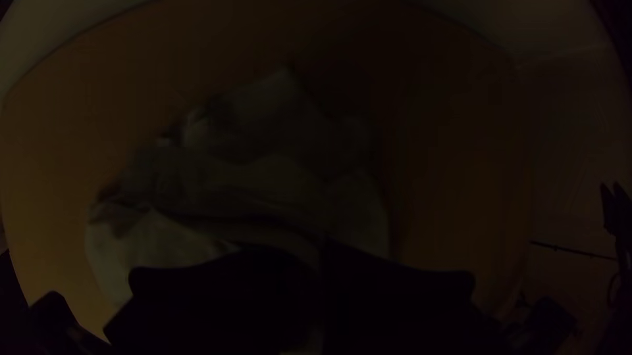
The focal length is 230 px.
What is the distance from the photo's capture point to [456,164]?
0.922 feet

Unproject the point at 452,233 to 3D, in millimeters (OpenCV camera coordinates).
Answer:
(226, 80, 280)

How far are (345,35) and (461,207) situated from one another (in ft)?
0.970

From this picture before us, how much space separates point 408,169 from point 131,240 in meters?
0.303

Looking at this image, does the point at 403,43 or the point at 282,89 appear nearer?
the point at 282,89

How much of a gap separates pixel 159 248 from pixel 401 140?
0.279m

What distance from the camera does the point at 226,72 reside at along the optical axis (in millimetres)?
209

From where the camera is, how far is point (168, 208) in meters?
0.160

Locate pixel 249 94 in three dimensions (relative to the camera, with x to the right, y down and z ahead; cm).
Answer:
(-4.9, -8.0, 19.8)

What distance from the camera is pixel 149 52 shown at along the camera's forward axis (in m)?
0.186

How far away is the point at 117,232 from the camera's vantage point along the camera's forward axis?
150 millimetres

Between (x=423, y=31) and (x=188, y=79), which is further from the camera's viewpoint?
(x=423, y=31)

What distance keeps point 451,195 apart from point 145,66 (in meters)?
0.429

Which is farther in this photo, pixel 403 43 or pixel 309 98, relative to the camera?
pixel 403 43

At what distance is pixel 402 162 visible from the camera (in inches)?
10.02

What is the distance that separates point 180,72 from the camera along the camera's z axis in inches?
7.75

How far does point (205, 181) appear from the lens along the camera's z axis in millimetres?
165

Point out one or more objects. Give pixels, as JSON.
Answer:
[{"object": "t-shirt", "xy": [257, 177]}]
